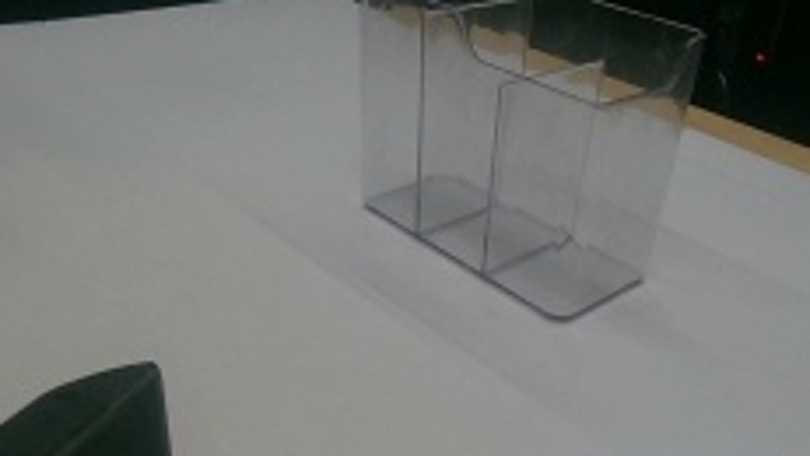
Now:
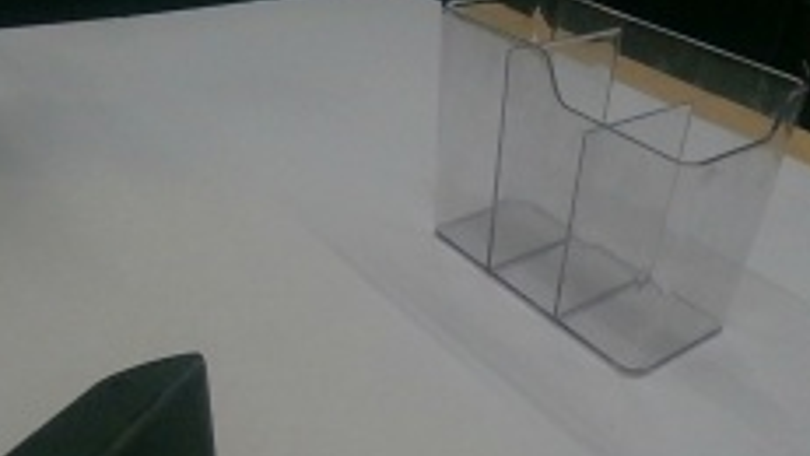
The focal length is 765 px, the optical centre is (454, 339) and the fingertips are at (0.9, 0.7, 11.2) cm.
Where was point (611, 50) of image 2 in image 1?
[524, 16]
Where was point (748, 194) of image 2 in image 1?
[658, 136]
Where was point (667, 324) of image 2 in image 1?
[590, 275]
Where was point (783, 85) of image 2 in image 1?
[683, 36]
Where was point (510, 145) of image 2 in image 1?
[430, 108]
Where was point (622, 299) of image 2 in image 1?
[546, 257]
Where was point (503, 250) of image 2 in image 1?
[430, 218]
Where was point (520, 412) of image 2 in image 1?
[452, 359]
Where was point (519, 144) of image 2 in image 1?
[439, 106]
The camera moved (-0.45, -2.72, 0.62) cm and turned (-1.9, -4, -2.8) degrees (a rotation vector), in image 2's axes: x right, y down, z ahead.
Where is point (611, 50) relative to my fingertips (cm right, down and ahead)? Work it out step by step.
In image 1: (524, 16)
Lens distortion: small
Without the rotation = (524, 16) rotated by (1.9, 4, 2.8) degrees = (597, -12)
Parallax in y = -12 − 50 = -62 px
Pixels from centre = -12 − 339 = -351 px
Depth = (focal length × move down − pixels from centre × move ahead) ÷ parallax = (765 × (-2.72) − (-351) × 0.62) ÷ (-62) = (-2080.8 − (-217.62)) ÷ (-62) = -1863.18 ÷ (-62) = 30.1 cm
Right of the camera = (x − centre x) × depth ÷ focal length = (611 − 454) × 30.1 ÷ 765 = 6.2 cm
Down from the camera = (y − centre y) × depth ÷ focal length = (50 − 339) × 30.1 ÷ 765 = -11.4 cm
Offset = (right, down, depth) − fingertips = (6.2, -11.4, 30.1) − (0.9, 0.7, 11.2) = (5.3, -12.1, 18.9) cm
Between the fingers? no
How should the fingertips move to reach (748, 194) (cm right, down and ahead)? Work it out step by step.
In image 1: (658, 136)
Lens distortion: small
Without the rotation = (658, 136) rotated by (1.9, 4, 2.8) degrees = (729, 116)
Parallax in y = 116 − 194 = -78 px
Pixels from centre = 116 − 339 = -223 px
Depth = (focal length × move down − pixels from centre × move ahead) ÷ parallax = (765 × (-2.72) − (-223) × 0.62) ÷ (-78) = (-2080.8 − (-138.26)) ÷ (-78) = -1942.54 ÷ (-78) = 24.9 cm
Right of the camera = (x − centre x) × depth ÷ focal length = (748 − 454) × 24.9 ÷ 765 = 9.6 cm
Down from the camera = (y − centre y) × depth ÷ focal length = (194 − 339) × 24.9 ÷ 765 = -4.7 cm
Offset = (right, down, depth) − fingertips = (9.6, -4.7, 24.9) − (0.9, 0.7, 11.2) = (8.7, -5.4, 13.7) cm
Between the fingers? no
